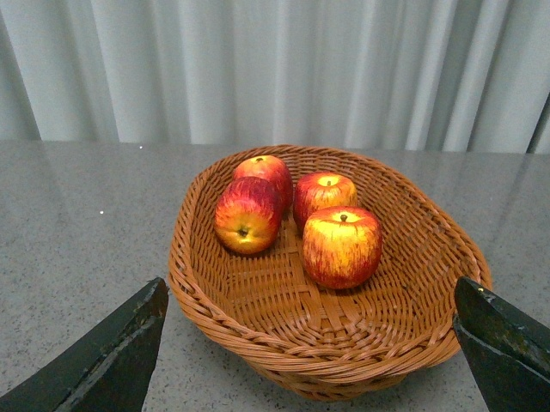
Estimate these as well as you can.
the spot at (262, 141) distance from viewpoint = 68.5 cm
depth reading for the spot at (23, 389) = 6.0 cm
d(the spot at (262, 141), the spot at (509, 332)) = 63.6 cm
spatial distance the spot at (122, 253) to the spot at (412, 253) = 28.8 cm
